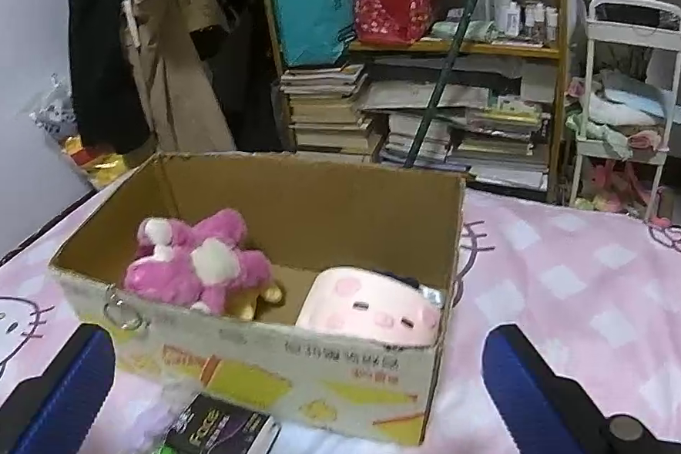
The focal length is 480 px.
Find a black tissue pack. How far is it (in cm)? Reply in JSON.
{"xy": [225, 433], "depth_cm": 26.4}
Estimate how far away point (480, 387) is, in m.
0.286
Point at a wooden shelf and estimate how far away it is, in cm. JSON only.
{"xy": [507, 50], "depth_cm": 90.9}
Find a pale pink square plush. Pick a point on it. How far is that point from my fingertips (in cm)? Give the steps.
Where the fingertips would meet: at (301, 327), depth ≈ 12.9 cm
Pale pink square plush: at (371, 314), depth ≈ 23.5 cm
Ahead = object depth - fingertip depth = 23.5 - 12.9 = 10.6 cm
Right of the fingertips ≈ 3.6 cm
Down from the fingertips ≈ 2.3 cm
Straight-line distance = sqrt(ahead^2 + right^2 + down^2) = sqrt(10.6^2 + 3.6^2 + 2.3^2) = 11.4 cm
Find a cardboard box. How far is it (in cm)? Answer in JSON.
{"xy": [302, 364], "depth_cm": 23.5}
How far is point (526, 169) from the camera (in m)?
1.042
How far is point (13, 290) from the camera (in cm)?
45.6
